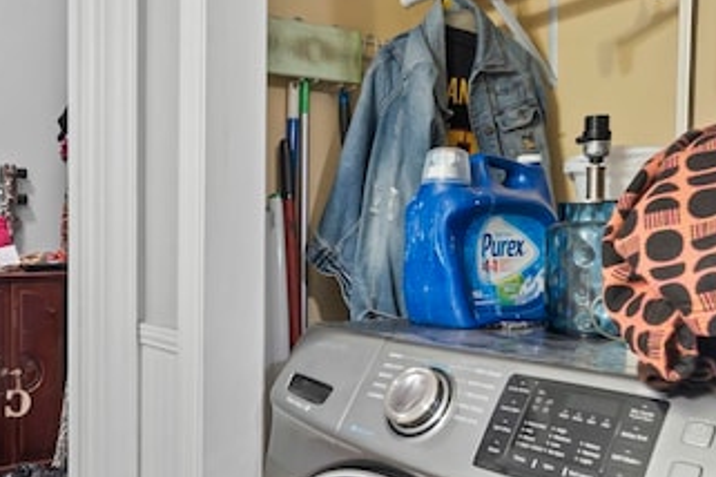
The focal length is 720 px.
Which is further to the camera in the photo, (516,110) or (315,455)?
(516,110)

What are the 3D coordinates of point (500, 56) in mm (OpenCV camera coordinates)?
(239, -310, 1347)

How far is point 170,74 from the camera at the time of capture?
1.22m

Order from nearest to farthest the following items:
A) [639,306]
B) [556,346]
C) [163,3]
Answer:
[639,306], [556,346], [163,3]

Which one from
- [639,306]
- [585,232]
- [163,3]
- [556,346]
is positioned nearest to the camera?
[639,306]

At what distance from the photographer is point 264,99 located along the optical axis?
3.69ft

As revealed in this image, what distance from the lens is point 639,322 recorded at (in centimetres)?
63

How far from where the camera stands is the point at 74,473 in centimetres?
128

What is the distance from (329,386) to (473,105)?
64 centimetres

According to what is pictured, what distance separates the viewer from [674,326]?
0.60m

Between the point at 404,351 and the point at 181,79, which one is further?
the point at 181,79

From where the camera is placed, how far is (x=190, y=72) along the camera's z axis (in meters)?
1.08

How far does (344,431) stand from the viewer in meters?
0.84

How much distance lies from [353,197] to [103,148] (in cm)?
47

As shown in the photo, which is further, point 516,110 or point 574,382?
point 516,110

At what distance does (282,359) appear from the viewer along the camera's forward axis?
1.19 meters

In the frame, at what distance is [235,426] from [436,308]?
13.7 inches

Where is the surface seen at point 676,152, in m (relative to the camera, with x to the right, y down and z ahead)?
(0.27, -0.07, 0.67)

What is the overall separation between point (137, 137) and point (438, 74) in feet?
1.75

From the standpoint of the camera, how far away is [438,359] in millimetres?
816

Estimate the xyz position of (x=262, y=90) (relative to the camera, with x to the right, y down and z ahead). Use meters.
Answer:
(-0.15, -0.22, 1.12)

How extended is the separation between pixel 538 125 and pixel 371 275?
1.36 feet

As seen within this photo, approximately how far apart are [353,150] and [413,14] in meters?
0.38
